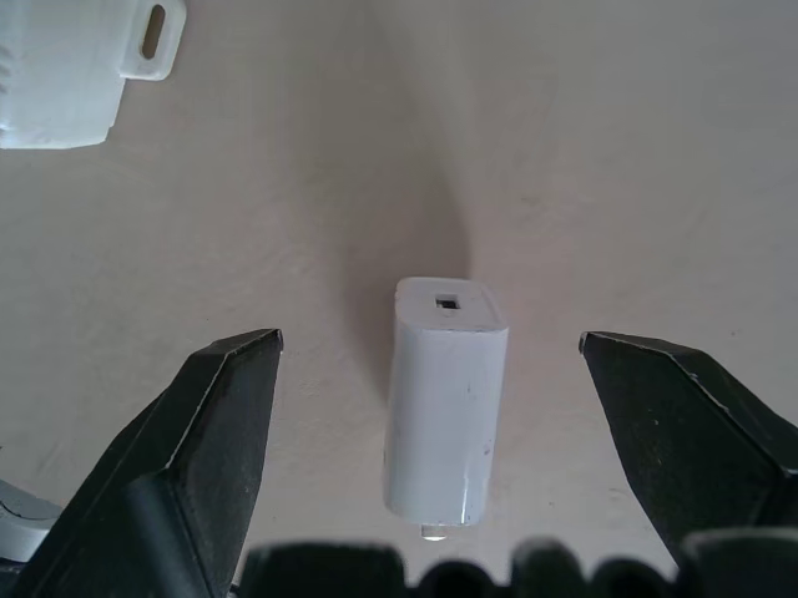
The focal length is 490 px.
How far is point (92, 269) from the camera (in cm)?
13.9
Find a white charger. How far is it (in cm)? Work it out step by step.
Location: (447, 398)
Endpoints: (390, 404), (499, 412)
Size in the image = √((499 - 390)² + (412 - 404)²) = 109 px
Physical size ≈ 2.5 cm
Depth = focal length × physical size / size in the image = 490 × 2.5 / 109 = 11.2 cm
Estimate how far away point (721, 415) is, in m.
0.07
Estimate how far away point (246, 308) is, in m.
0.14
